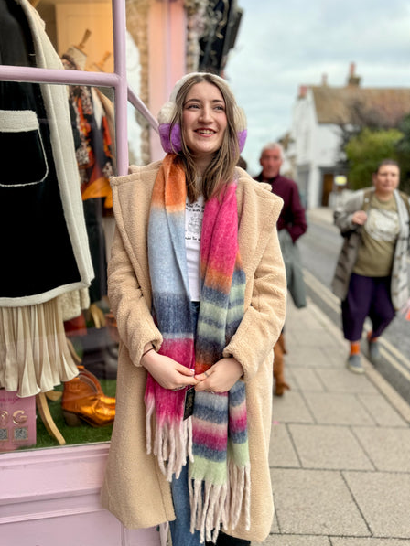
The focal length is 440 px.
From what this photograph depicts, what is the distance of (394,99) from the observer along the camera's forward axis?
3405cm

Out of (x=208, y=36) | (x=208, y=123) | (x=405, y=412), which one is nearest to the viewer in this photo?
(x=208, y=123)

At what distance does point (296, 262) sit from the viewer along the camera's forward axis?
12.6 feet

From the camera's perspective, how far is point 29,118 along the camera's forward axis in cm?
178

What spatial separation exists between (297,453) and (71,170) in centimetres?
222

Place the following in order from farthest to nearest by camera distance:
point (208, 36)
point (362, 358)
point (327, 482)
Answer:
point (208, 36), point (362, 358), point (327, 482)

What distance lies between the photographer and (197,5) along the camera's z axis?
4.51 m

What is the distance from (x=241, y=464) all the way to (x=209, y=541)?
1.59ft

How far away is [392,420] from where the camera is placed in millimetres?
3366

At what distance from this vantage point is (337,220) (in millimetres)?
4007

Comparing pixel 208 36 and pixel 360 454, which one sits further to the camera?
pixel 208 36

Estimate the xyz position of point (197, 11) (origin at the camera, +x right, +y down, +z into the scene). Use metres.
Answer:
(-0.08, -2.71, 4.60)

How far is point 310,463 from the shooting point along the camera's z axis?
279 centimetres

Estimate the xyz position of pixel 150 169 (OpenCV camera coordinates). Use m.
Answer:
(-0.19, -0.35, 1.52)

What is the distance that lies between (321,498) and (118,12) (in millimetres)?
2530

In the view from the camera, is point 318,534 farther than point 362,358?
No

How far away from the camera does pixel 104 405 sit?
2.13 metres

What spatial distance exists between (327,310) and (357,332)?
2.46 metres

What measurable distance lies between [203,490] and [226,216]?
0.98 meters

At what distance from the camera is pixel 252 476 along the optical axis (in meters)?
1.51

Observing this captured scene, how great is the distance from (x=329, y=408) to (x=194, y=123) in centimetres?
279

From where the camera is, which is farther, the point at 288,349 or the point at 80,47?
the point at 288,349

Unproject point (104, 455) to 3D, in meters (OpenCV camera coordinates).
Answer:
(-0.40, 0.72, 1.77)
